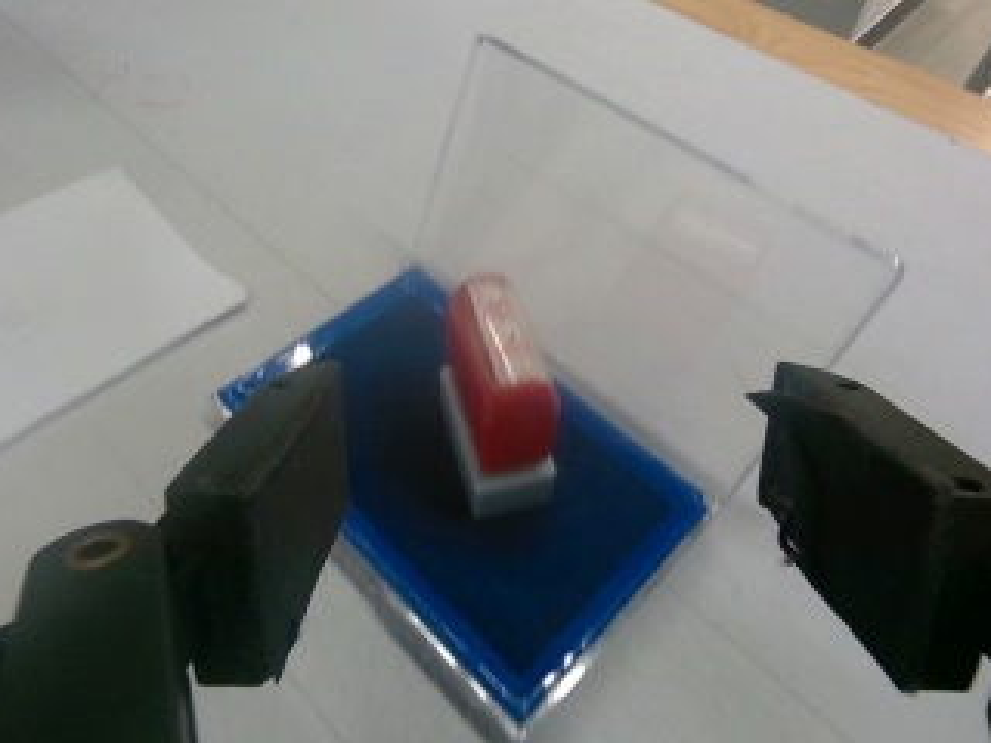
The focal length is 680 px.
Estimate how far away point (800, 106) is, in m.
0.357
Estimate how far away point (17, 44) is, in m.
0.356
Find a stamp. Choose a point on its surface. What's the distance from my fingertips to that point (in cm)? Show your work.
Where the fingertips would meet: pixel (547, 409), depth ≈ 11.2 cm
Stamp: pixel (503, 379), depth ≈ 15.9 cm
Forward = object depth - fingertip depth = 15.9 - 11.2 = 4.7 cm
Right of the fingertips ≈ -0.7 cm
Down from the fingertips ≈ -0.4 cm
Distance = √(forward² + right² + down²) = √(4.7² + (-0.7)² + (-0.4)²) = 4.8 cm
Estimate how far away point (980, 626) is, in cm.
7.1
